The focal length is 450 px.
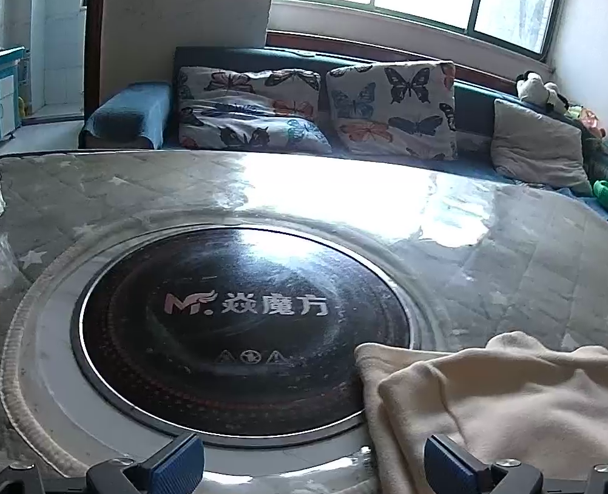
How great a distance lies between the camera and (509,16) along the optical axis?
2621 mm

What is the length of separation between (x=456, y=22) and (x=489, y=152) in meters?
1.144

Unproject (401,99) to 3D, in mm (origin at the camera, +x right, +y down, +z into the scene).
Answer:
(420, -669, 1907)

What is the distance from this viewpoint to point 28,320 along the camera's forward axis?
25.6cm

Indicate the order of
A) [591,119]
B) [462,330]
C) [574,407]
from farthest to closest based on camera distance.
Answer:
[591,119]
[462,330]
[574,407]

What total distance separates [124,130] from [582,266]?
3.937 feet

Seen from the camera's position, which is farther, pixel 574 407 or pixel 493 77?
pixel 493 77

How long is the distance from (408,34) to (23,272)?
2.715m

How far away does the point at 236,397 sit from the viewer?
9.06 inches

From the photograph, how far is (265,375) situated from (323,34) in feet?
8.421

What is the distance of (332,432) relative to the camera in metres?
0.216

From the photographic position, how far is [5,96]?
100.99 inches

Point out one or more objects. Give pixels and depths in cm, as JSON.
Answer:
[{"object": "black hotplate", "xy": [246, 330], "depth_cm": 28.1}, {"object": "cream garment", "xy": [525, 403], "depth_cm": 21.4}]

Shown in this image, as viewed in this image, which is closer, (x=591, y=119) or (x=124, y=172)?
(x=124, y=172)

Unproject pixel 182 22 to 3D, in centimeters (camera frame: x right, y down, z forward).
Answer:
(-53.7, -103.3, 180.6)

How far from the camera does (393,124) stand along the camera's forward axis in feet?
6.302

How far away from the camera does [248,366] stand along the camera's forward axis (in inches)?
9.93

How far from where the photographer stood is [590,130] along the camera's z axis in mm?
2175
